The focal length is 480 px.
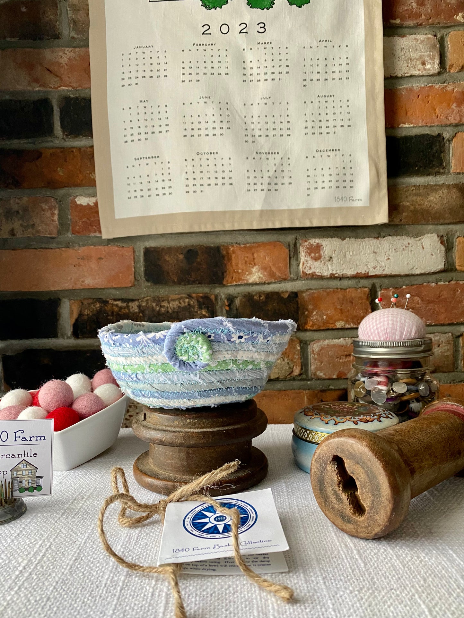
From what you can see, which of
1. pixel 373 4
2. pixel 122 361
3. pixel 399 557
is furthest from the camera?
pixel 373 4

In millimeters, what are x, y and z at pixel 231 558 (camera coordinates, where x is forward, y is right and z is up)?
(417, -1, -219)

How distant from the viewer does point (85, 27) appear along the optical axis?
86 centimetres

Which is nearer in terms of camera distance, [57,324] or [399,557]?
[399,557]

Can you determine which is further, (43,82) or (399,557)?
(43,82)

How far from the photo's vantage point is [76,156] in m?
0.88

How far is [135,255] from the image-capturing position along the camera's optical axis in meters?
0.89

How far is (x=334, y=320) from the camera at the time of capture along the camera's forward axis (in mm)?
895

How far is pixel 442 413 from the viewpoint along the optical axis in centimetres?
56

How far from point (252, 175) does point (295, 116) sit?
0.13m

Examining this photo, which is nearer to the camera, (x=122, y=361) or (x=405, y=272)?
(x=122, y=361)

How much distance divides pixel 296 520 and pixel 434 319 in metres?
0.54

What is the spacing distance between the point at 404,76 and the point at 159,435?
76 centimetres

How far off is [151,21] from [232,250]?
0.43m

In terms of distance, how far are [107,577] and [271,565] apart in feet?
0.45

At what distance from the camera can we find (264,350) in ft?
1.78

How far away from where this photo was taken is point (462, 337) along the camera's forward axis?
0.89 m

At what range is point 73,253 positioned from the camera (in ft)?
2.90

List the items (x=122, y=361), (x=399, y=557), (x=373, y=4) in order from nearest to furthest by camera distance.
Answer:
(x=399, y=557), (x=122, y=361), (x=373, y=4)

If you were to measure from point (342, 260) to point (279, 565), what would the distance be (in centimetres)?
59

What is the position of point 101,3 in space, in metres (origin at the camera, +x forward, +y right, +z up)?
(0.84, -0.23, 0.54)

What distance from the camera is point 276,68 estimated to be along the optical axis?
84 cm

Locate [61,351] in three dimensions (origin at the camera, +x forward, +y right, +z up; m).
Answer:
(0.89, -0.32, -0.08)
